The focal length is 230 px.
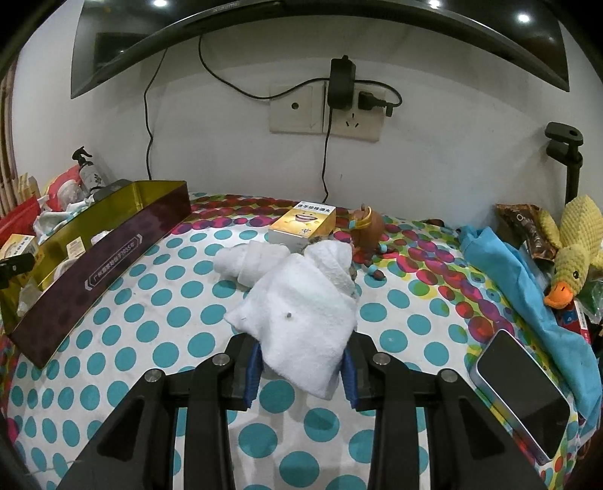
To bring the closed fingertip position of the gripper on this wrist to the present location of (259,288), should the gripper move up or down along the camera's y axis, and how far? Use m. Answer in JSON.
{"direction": "up", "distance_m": 0.023}

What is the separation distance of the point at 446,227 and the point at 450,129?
0.165 m

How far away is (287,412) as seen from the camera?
0.411 feet

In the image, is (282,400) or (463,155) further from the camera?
(463,155)

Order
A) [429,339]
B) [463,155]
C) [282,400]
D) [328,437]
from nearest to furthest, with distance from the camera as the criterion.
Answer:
[328,437], [282,400], [429,339], [463,155]

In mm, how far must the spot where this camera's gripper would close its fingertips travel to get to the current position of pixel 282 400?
61

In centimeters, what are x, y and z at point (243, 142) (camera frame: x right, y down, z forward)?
(-9.7, -19.2, 35.0)

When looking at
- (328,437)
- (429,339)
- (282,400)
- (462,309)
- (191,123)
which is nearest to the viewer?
(328,437)

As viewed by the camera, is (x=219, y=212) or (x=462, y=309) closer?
(x=462, y=309)

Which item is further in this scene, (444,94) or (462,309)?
(444,94)

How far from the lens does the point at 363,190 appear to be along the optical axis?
35.1cm

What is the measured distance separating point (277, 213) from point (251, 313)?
267mm

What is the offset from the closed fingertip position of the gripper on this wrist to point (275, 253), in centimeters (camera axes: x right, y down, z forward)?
(-2.5, -3.9, 8.5)

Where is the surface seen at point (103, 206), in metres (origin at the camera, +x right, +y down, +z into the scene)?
(-0.340, -0.085, 0.286)

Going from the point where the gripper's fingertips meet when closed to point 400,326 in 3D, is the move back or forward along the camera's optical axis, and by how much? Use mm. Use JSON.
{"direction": "forward", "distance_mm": 53}

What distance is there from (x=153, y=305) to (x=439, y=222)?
1.380 feet

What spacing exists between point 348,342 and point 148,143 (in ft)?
1.772

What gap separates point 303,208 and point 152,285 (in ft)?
0.673

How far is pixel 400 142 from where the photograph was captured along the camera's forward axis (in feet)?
0.955

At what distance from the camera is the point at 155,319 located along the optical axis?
0.178m

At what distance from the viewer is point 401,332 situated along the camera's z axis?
0.177 m

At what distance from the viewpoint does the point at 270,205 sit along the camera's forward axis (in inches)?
14.33

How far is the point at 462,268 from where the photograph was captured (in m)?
0.247

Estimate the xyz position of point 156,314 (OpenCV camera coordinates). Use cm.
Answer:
(-13.5, 5.4, 18.3)

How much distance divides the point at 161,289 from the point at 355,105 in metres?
0.339

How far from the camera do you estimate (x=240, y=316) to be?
9.2cm

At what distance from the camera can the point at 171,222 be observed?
0.977 feet
